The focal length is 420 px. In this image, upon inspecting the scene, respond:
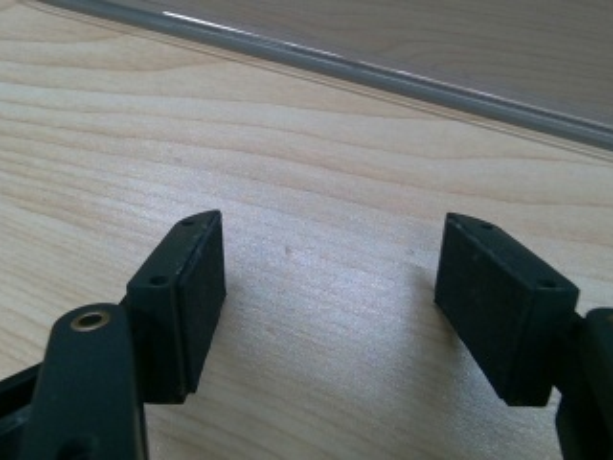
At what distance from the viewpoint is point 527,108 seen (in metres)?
0.145

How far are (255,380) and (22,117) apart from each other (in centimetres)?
11.8

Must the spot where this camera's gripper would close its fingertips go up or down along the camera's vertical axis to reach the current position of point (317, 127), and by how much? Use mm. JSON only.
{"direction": "up", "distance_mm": 40}

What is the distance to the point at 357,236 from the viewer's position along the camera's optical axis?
119 millimetres

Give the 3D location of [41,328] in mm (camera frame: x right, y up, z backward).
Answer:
(-67, -25, -104)

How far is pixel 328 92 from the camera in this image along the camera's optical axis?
0.146 m

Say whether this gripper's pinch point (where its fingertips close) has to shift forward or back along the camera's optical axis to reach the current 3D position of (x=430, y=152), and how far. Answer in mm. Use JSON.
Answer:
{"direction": "forward", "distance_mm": 22}

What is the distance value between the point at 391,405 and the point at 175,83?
124mm

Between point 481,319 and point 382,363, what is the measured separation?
0.100ft

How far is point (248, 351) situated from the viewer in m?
0.102

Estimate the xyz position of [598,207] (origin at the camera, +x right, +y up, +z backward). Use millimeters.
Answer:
(88, 7, -126)

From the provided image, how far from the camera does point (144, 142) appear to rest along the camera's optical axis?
0.133 m

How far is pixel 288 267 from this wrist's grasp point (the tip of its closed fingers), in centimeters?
1.2

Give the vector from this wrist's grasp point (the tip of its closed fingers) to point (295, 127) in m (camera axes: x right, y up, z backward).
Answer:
(-0.010, 0.040, -0.025)

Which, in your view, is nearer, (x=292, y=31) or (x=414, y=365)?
(x=414, y=365)

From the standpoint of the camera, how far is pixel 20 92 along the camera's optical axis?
143 mm

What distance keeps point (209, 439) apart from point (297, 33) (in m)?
0.141

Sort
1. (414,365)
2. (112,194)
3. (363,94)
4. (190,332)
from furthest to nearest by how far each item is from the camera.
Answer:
1. (363,94)
2. (112,194)
3. (414,365)
4. (190,332)

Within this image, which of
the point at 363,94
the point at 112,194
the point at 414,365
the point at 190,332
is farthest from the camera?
the point at 363,94

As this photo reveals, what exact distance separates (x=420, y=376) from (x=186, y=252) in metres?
0.063

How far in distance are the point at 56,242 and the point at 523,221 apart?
5.29 inches

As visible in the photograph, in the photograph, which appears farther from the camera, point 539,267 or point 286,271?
point 286,271

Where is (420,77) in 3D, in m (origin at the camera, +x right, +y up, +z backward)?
(0.041, 0.055, -0.150)

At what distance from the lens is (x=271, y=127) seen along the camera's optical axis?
0.138 m

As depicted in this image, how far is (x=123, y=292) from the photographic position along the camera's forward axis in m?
0.109

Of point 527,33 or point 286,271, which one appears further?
point 527,33

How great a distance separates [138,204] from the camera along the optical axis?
0.122m
